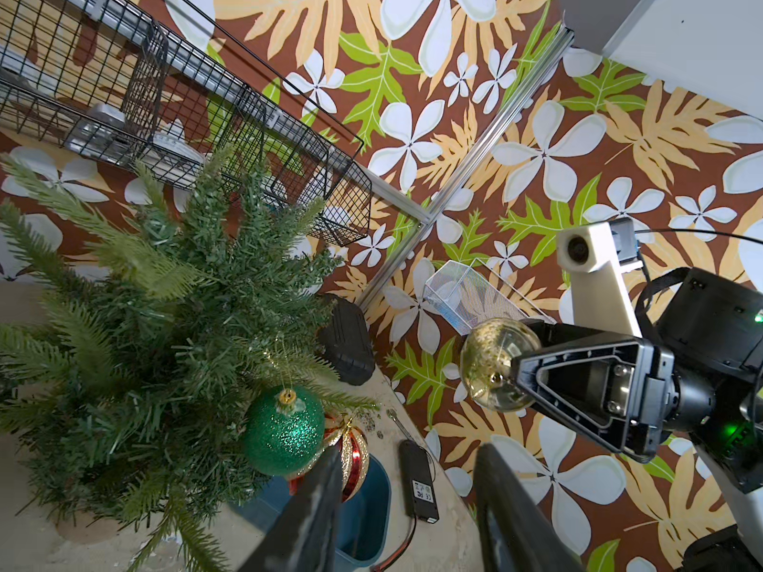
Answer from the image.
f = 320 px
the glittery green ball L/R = left
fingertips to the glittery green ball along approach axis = 0.085 m
